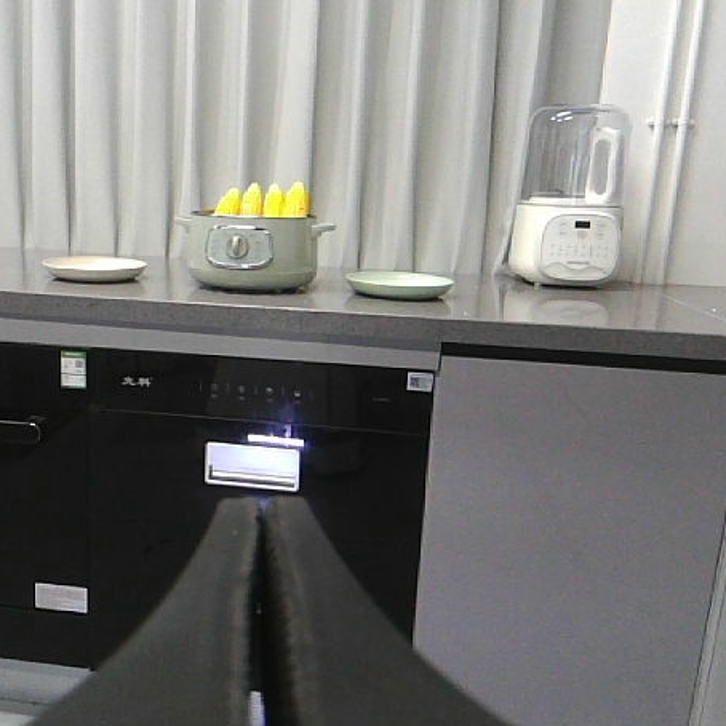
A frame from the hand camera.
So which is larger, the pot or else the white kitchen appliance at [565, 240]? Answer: the white kitchen appliance
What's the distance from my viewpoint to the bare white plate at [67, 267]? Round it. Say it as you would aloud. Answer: five feet
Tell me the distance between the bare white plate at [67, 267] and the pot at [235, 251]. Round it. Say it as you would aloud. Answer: one foot
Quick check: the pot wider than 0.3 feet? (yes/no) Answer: yes
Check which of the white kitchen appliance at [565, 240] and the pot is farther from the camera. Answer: the white kitchen appliance
